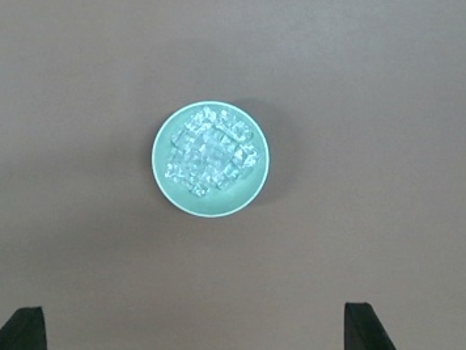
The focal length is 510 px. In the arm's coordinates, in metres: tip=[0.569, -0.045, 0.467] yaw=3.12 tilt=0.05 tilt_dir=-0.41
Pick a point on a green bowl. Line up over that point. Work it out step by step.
Green bowl: at (221, 202)
Spot straight below the gripper: (233, 142)
Offset right in the picture: about -0.014 m
Offset up in the picture: about -0.070 m
Picture right, in the arm's axes = (cos(yaw), sin(yaw)) = (cos(3.12), sin(3.12)) = (-1.000, 0.022)
Picture up, in the arm's axes = (-sin(yaw), cos(yaw)) = (-0.022, -1.000)
Move = offset right * picture right + offset up * picture up = -0.014 * (-1.000, 0.022) + (-0.070) * (-0.022, -1.000) = (0.016, 0.070) m
Goal = tip + move = (0.569, -0.045) + (0.016, 0.070) = (0.585, 0.025) m
Distance to move = sqrt(0.016^2 + 0.070^2) = 0.072 m
Lined up before the move (within 0.02 m)? 0.072 >= 0.02, so no
